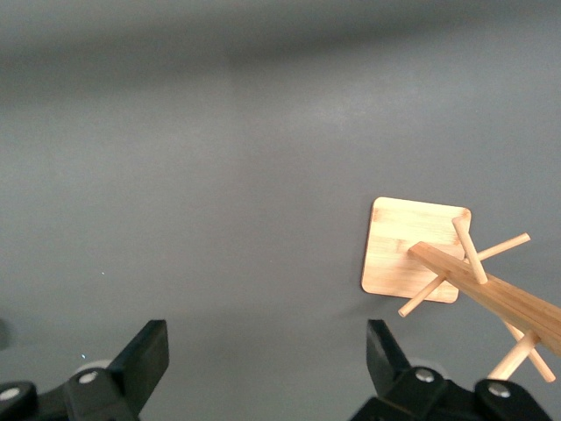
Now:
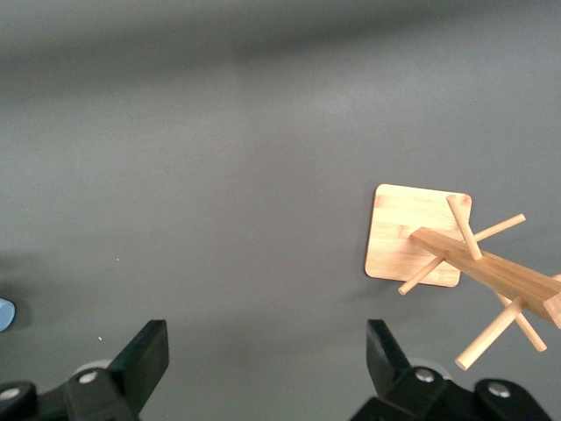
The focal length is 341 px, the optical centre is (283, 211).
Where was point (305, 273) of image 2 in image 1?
[299, 288]
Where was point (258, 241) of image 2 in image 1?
[250, 255]
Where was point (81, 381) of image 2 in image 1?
on the gripper
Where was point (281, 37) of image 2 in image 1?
[276, 43]
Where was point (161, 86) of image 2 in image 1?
[150, 92]
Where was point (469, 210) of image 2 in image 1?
[468, 225]
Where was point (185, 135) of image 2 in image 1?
[175, 144]
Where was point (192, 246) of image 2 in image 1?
[182, 260]
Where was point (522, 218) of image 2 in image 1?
[527, 238]
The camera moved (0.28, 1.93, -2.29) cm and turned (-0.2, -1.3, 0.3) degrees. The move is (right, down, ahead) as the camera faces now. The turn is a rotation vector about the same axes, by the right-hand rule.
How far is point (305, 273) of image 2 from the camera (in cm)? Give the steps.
Same point in image 1: (299, 288)
Lens distortion: small
Without the rotation = (299, 288) rotated by (0.2, 1.3, -0.3) degrees = (307, 287)
Shift in y = 287 − 273 = 14 px
Pixels from centre = 287 − 211 = 76 px
Depth = (focal length × move down − pixels from centre × move ahead) ÷ shift = (341 × 1.93 − 76 × (-2.29)) ÷ 14 = (658.13 − (-174.04)) ÷ 14 = 832.17 ÷ 14 = 59.4 cm
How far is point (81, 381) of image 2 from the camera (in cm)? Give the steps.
Same point in image 1: it moves with the camera, so can't triangulate
Depth by eye ≈ 10.3 cm
